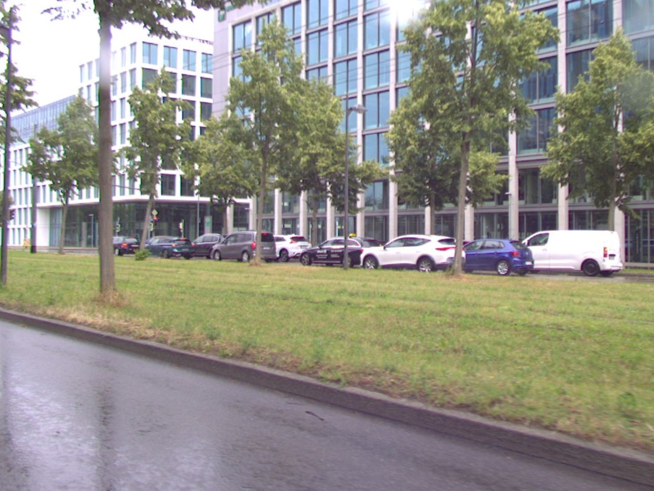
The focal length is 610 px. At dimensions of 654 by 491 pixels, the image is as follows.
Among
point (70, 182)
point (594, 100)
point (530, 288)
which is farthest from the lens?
point (70, 182)

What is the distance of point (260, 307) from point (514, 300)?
5.41 metres

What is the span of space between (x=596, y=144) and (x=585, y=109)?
3.53 meters

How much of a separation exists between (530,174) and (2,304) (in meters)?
39.9

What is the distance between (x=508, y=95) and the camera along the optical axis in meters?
18.5

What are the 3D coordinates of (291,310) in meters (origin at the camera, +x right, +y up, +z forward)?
(-0.63, -1.16, 11.45)

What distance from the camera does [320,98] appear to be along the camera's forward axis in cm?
4147

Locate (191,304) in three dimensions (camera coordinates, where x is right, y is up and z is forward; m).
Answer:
(-2.76, -1.18, 12.96)

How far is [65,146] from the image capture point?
39308 mm

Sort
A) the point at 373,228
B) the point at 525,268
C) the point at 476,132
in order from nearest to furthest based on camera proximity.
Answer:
the point at 476,132
the point at 525,268
the point at 373,228

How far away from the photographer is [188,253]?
132 feet

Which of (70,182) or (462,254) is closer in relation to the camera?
(462,254)

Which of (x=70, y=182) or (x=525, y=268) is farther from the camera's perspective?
(x=70, y=182)

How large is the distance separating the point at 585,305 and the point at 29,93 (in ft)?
51.6

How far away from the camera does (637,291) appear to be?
48.9 ft

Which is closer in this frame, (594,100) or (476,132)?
(476,132)

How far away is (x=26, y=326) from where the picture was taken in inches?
391

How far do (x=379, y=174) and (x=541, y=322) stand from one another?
107ft

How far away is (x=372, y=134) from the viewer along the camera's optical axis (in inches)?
2059

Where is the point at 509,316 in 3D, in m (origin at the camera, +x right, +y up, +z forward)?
(3.09, -1.17, 10.15)

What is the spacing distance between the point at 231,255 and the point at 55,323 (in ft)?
86.1

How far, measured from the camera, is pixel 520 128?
18785 mm

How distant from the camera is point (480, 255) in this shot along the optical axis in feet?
71.3
